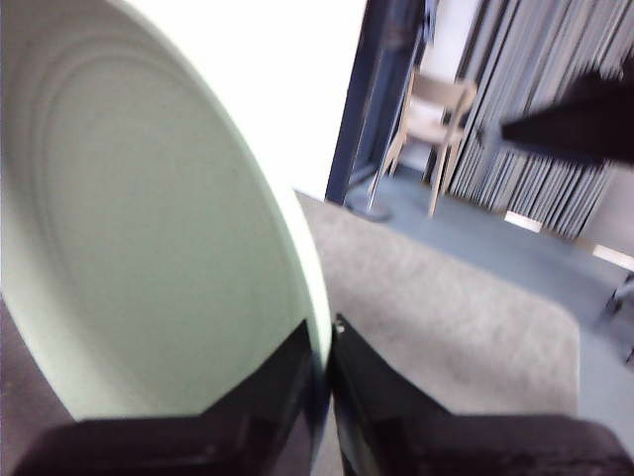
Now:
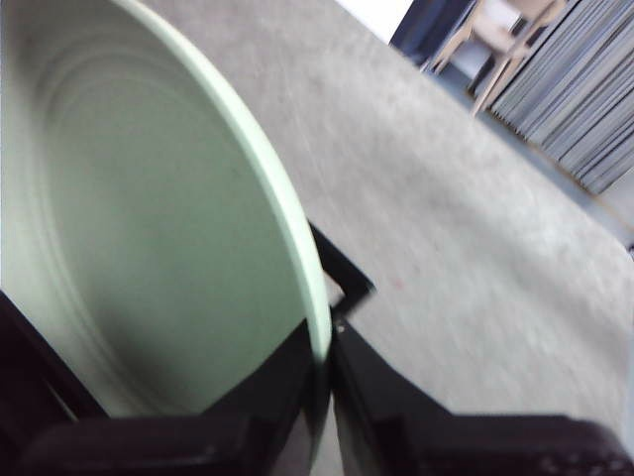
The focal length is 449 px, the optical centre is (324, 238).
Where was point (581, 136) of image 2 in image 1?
[539, 190]
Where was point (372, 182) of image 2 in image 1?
hidden
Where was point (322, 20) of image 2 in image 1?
hidden
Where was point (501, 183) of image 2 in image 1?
[430, 287]
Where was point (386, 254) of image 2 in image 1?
hidden
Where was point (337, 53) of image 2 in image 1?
hidden
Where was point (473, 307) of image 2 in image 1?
hidden
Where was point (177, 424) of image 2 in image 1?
on the gripper
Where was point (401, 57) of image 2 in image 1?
[324, 202]
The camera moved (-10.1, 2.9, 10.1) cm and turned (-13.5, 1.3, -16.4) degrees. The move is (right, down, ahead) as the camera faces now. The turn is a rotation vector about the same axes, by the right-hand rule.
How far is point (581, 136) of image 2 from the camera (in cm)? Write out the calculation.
In image 1: (539, 190)
Lens distortion: small
Corrected for the turn = (539, 190) rotated by (13.5, -1.3, 16.4) degrees = (555, 146)
Disparity in x = 555 − 581 = -26 px
Pixels from centre = 555 − 324 = 231 px
Depth = (focal length × move right − pixels from centre × move ahead) ÷ disparity = (449 × (-10.1) − 231 × 10.1) ÷ (-26) = (-4534.9 − 2333.1) ÷ (-26) = -6868 ÷ (-26) = 264.2 cm
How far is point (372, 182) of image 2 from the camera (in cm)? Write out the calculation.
In image 1: hidden, so can't triangulate
Depth by eye ≈ 49.8 cm
